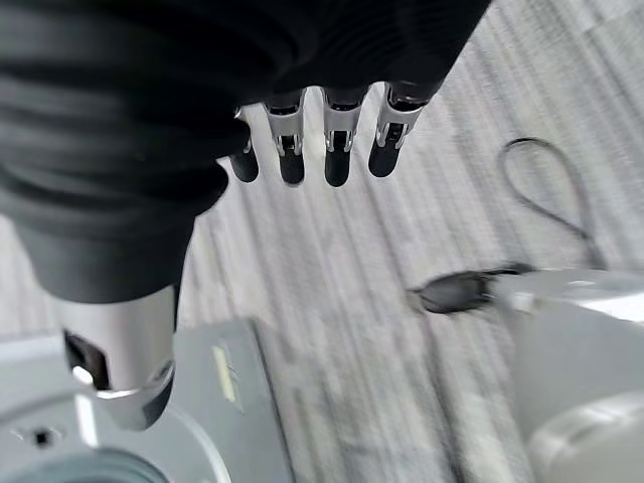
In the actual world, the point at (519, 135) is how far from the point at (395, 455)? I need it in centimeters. ~58.4 centimetres
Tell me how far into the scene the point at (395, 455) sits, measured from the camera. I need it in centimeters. 57.3 centimetres from the camera.
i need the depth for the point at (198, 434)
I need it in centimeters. Around 49.7 centimetres.
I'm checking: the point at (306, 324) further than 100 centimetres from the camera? No
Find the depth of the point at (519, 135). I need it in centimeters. It's 51.7 centimetres away.
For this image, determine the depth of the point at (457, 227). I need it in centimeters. I'd say 55.0 centimetres.
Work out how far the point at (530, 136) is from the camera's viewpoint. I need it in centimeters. Maybe 51.1 centimetres.
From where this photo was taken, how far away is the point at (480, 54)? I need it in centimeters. It's about 54.7 centimetres away.
